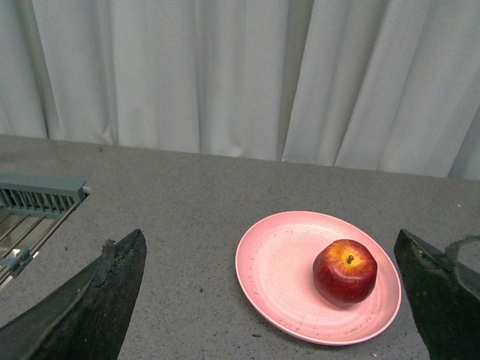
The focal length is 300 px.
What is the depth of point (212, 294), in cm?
40.6
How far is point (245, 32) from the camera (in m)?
0.586
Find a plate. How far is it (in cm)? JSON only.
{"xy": [277, 262], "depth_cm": 45.5}
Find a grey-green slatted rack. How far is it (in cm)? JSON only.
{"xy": [37, 193], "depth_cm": 61.5}
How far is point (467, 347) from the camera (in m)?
0.072
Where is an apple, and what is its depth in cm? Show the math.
Position in the image: (345, 272)
Endpoints: (320, 293), (370, 253)
Apparent span = √((370 − 320)² + (293 − 253)²) = 64 px
True span ≈ 8.2 cm
Depth = focal length × true span ÷ apparent span = 300 × 8.2 ÷ 64 = 38.4 cm
